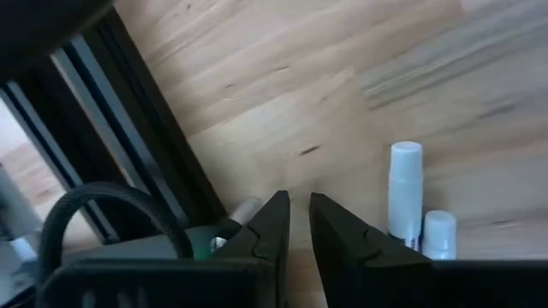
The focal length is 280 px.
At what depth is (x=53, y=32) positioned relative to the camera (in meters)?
0.098

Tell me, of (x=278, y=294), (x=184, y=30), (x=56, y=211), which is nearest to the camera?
(x=278, y=294)

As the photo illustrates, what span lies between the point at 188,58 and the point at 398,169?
0.081m

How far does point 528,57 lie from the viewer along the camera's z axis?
0.064 m

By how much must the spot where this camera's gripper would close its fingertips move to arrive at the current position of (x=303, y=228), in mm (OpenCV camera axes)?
(1, 10, 2)

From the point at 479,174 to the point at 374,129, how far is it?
0.031 metres

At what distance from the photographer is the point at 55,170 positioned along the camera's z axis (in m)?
0.131

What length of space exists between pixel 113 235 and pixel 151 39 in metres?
0.093

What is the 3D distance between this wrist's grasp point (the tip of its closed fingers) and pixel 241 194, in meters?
0.026

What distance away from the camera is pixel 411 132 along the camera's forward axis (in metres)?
0.081

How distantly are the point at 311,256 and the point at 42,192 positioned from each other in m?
0.192

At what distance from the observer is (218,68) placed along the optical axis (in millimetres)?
97

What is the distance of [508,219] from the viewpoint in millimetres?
80

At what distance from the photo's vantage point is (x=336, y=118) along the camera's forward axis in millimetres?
88

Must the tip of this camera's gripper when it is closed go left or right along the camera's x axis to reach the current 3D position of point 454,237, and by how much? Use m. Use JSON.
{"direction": "right", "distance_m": 0.046}

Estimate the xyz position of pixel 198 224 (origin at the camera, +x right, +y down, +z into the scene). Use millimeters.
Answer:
(-31, 28, 112)

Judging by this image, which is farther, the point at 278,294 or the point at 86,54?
the point at 86,54

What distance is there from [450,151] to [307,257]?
69 millimetres

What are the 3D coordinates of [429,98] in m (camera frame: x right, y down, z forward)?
(0.042, -0.016, 0.075)

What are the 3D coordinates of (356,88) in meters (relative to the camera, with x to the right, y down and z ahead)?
(0.024, -0.020, 0.082)

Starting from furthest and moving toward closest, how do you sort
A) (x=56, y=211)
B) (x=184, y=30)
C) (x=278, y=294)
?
(x=56, y=211) > (x=184, y=30) > (x=278, y=294)

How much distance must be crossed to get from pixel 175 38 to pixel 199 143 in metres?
0.040

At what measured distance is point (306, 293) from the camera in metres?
0.127

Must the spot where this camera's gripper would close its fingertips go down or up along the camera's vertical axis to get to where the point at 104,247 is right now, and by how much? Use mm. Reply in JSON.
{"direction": "down", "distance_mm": 23}

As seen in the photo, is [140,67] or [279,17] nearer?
[279,17]

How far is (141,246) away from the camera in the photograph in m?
0.115
